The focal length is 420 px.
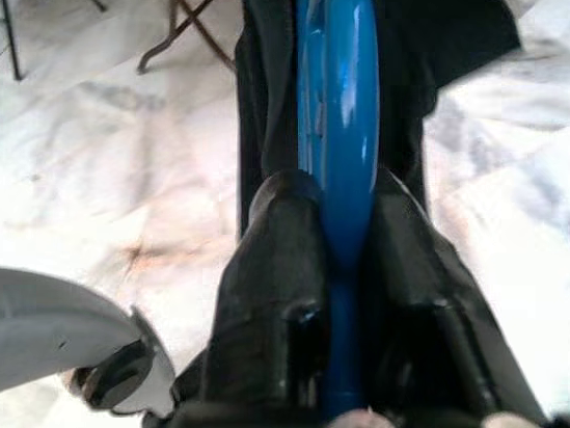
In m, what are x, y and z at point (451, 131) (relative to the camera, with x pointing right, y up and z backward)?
(0.400, 0.200, -1.010)

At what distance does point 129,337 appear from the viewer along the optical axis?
37.3 cm

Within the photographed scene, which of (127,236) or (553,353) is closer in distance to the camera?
(553,353)

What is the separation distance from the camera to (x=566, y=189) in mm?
876

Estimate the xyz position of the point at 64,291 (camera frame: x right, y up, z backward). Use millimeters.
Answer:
(-171, -60, -317)

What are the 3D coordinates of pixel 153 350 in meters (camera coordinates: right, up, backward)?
(-0.128, -0.132, -0.403)

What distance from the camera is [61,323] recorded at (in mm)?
301

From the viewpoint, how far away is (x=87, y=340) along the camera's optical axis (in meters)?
0.329

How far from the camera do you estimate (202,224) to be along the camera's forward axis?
0.992 metres

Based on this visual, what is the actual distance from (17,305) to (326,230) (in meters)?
0.282

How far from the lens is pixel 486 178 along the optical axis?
3.027ft

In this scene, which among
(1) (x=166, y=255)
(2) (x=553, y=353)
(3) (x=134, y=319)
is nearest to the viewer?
(3) (x=134, y=319)

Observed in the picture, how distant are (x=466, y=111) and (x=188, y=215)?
73.5 centimetres

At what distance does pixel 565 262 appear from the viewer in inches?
31.54

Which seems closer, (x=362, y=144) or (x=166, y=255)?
(x=362, y=144)

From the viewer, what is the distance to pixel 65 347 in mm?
311

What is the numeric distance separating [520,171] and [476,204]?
5.15 inches

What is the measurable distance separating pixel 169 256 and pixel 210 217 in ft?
0.429

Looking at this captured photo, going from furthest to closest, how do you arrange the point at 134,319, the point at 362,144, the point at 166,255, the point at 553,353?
the point at 166,255 > the point at 553,353 > the point at 134,319 > the point at 362,144

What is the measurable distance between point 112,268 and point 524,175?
0.947 meters

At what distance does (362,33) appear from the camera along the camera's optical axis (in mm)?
64

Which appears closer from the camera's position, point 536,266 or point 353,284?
point 353,284

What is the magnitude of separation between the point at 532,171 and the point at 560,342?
1.190 feet
